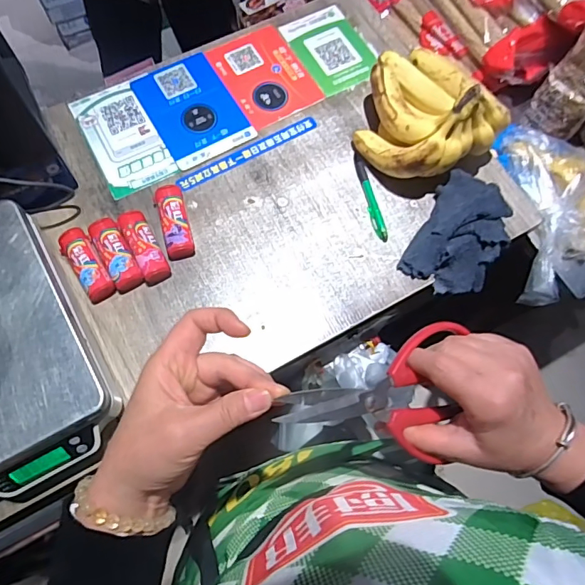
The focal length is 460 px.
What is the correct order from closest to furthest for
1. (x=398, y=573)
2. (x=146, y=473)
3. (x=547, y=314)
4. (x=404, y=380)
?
1. (x=398, y=573)
2. (x=146, y=473)
3. (x=404, y=380)
4. (x=547, y=314)

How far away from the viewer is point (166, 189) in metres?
0.591

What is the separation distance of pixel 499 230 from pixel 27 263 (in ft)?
1.863

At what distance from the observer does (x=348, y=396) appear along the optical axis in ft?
1.022

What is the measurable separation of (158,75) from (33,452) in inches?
21.13

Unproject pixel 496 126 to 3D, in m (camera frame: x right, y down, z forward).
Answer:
(0.254, -0.208, 0.596)

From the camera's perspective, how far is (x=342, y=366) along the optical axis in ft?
2.155

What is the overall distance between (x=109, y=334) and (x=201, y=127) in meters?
0.319

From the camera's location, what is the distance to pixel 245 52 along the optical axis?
70.4 centimetres

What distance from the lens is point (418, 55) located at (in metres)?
0.659

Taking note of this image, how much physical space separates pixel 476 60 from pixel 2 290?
732 millimetres

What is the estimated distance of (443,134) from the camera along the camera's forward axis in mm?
567

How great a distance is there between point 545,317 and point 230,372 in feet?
4.862

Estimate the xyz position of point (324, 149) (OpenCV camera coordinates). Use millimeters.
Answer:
(43, -204, 661)

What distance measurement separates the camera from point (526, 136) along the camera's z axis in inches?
28.06

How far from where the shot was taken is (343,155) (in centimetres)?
65.9

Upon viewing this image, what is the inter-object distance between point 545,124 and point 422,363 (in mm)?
586

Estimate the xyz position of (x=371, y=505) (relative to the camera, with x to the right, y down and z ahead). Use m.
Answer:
(0.048, 0.130, 0.280)

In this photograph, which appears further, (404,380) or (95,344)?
(95,344)

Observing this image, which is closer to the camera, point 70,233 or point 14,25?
point 70,233

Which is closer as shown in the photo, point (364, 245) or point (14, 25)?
point (364, 245)

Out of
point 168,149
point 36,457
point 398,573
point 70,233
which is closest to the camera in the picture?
point 398,573

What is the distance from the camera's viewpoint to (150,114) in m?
0.654
